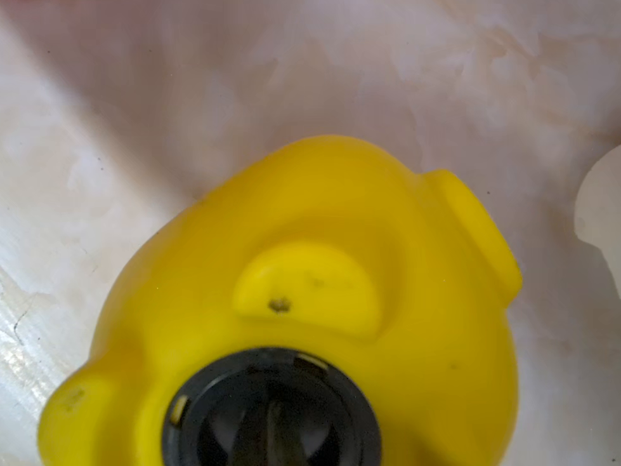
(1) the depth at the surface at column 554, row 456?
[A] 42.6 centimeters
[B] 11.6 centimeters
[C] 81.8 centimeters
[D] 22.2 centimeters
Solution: D
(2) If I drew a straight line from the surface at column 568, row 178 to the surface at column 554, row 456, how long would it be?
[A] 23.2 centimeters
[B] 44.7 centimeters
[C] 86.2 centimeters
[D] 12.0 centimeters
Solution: D
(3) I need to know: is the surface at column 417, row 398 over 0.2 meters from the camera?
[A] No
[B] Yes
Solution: A
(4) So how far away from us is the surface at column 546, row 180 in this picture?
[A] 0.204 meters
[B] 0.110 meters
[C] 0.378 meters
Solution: A
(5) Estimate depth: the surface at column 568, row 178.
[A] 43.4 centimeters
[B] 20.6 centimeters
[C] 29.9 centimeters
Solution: B
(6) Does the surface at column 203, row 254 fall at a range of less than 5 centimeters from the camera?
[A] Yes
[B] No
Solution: B
